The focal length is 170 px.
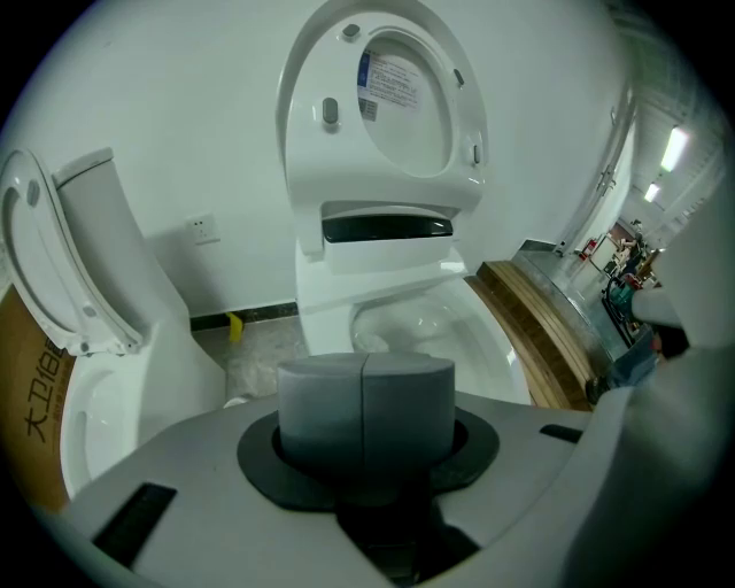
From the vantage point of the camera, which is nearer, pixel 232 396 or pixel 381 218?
pixel 381 218

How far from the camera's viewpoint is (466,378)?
359 millimetres

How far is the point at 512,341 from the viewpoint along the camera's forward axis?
2.262ft

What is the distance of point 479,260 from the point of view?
909 mm

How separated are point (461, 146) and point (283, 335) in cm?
81.3

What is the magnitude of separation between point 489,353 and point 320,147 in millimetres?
458

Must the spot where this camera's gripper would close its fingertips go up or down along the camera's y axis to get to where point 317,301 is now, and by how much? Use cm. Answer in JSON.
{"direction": "up", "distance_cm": 4.5}

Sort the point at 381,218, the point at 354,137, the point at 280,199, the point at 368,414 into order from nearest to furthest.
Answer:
the point at 368,414
the point at 354,137
the point at 381,218
the point at 280,199

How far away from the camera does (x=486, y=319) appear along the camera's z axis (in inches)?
13.36

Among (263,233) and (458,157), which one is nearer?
(458,157)

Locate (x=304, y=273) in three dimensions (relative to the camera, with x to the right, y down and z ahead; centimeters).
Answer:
(-10.5, -3.9, 28.7)

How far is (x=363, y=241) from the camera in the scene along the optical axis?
11.16 inches

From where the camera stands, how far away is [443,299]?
41.4 centimetres

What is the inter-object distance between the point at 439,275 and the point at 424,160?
24.9 centimetres

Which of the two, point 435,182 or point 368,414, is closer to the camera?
point 368,414

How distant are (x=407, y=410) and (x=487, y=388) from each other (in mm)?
377

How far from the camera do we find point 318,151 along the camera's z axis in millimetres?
173

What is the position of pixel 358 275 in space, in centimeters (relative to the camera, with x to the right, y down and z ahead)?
(-1.3, -3.9, 31.3)

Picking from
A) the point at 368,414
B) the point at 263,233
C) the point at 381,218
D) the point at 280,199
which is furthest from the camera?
the point at 263,233

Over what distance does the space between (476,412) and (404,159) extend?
40.2 cm

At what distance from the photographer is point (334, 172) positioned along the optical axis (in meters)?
0.197

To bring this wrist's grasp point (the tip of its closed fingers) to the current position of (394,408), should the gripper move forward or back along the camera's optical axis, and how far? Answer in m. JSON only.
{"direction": "back", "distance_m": 0.056}

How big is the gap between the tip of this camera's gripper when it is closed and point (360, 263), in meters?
0.224

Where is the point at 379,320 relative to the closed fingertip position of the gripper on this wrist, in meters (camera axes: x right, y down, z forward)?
(0.027, 0.010, 0.335)

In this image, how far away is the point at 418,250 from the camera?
34.0cm

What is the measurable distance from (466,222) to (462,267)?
0.376 ft

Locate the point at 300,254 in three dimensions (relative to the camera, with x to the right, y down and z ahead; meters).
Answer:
(-0.120, -0.077, 0.300)
